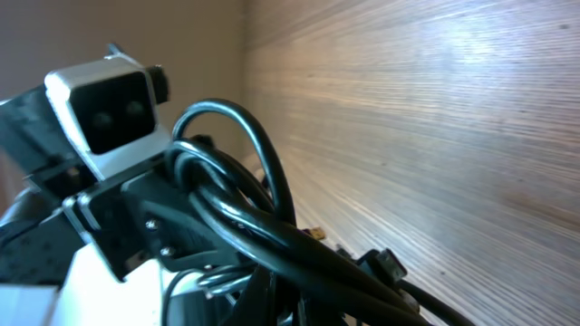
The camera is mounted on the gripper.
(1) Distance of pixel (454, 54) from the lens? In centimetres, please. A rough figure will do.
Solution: 28
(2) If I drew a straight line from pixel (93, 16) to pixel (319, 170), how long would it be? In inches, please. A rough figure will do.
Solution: 25
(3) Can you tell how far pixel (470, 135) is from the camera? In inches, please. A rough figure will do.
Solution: 11
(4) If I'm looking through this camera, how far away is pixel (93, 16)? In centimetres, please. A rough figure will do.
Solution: 68
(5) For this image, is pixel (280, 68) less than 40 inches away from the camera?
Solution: Yes
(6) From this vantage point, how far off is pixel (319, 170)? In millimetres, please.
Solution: 517
